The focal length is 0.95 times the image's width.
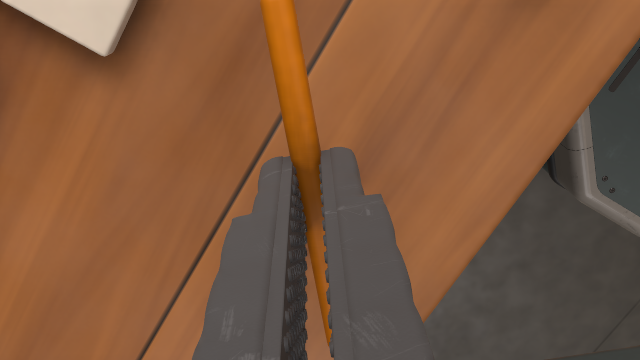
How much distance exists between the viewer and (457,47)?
24.4 centimetres

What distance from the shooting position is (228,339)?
11.0cm

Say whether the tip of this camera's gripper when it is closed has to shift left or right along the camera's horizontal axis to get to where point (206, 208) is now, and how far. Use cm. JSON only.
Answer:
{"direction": "left", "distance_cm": 4.7}

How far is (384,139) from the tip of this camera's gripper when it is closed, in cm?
6.0

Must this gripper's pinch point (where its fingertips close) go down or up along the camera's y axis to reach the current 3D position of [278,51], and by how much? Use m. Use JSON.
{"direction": "up", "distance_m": 0.040}

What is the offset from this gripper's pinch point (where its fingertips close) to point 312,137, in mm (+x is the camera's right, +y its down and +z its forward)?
(0, -15, -15)

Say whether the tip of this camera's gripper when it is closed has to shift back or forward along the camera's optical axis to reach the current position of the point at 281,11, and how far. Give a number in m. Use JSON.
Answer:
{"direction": "back", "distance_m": 0.030}

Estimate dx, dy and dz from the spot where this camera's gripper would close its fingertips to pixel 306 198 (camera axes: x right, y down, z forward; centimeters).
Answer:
(-0.2, 0.4, -0.9)

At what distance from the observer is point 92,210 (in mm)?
266

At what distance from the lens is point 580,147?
865 mm

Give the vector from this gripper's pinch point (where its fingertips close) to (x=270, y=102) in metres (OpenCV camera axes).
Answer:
(-0.018, -0.033, 0.042)

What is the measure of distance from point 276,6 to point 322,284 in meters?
0.09

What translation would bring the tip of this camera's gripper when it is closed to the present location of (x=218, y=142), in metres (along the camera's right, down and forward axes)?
(-0.040, -0.017, 0.048)

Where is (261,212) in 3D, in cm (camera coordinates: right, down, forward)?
(-1.5, 0.9, 16.1)

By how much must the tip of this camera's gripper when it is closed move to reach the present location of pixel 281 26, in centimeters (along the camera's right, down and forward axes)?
(-0.9, -4.7, -2.9)

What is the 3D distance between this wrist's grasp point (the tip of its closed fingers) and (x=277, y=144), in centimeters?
5.4

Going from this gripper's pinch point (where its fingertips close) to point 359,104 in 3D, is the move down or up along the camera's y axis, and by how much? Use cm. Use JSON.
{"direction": "up", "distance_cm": 3.3}

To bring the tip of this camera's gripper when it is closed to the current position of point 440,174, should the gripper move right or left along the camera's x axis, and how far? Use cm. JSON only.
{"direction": "right", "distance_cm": 5.4}
